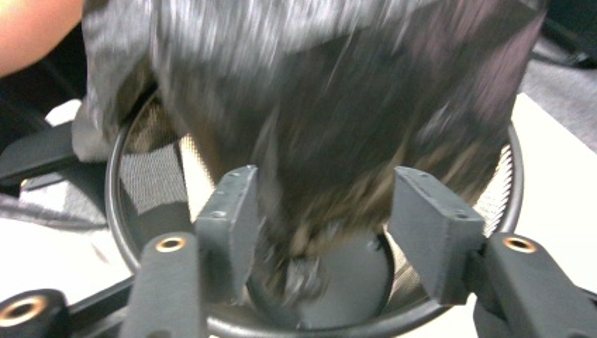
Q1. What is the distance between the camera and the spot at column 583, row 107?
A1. 132.4 cm, roughly.

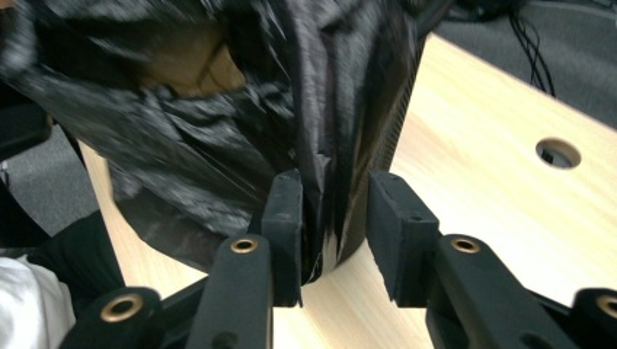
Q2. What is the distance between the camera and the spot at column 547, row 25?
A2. 157.1 cm, roughly.

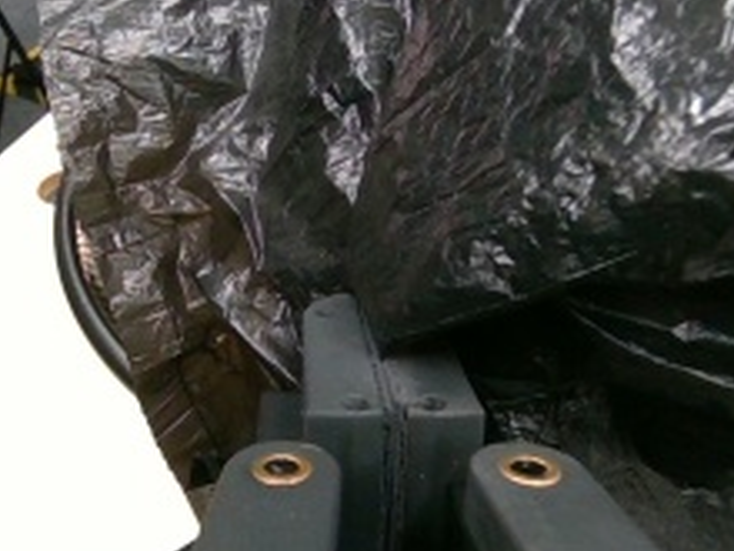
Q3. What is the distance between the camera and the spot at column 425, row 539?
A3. 8.5 cm, roughly.

